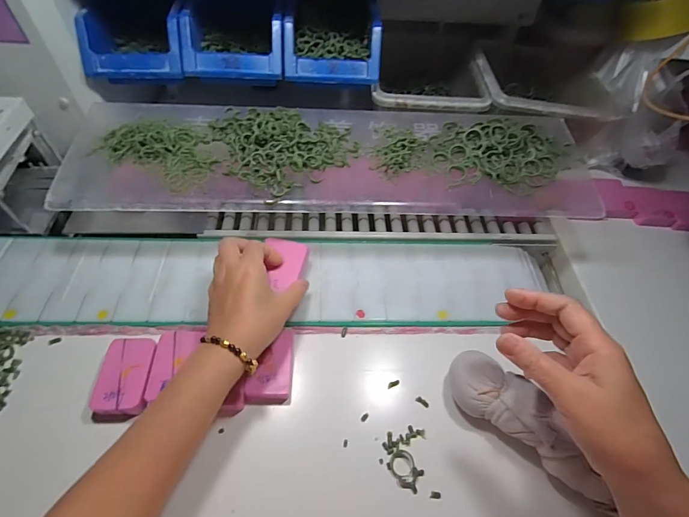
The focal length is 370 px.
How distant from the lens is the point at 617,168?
2.083 ft

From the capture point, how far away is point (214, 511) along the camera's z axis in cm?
32.9

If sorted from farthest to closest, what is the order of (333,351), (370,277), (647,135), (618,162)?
(618,162) → (647,135) → (370,277) → (333,351)

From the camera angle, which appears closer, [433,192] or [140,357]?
[140,357]

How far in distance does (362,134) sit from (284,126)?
0.101 meters

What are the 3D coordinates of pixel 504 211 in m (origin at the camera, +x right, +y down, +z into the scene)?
(0.185, -0.054, 0.433)

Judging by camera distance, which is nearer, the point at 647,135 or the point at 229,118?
the point at 229,118

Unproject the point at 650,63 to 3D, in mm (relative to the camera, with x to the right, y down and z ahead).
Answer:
(430, -274, 526)

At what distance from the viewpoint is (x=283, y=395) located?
0.373 metres

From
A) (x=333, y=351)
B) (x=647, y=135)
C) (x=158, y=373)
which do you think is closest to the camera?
(x=158, y=373)

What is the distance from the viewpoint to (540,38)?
1.942 feet

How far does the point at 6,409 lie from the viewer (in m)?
0.360

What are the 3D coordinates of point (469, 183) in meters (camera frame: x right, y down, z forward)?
(0.146, -0.087, 0.435)

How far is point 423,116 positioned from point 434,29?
0.218m

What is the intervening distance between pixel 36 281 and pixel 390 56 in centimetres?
61.0

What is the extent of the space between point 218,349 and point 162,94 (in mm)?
562

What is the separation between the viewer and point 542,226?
1.802 ft

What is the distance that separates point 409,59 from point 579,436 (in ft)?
1.975

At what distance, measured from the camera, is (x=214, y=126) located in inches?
17.67

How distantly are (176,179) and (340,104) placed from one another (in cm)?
43.2

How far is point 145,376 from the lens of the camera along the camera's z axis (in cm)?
36.4

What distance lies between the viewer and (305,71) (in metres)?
0.483

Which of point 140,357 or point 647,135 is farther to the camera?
point 647,135
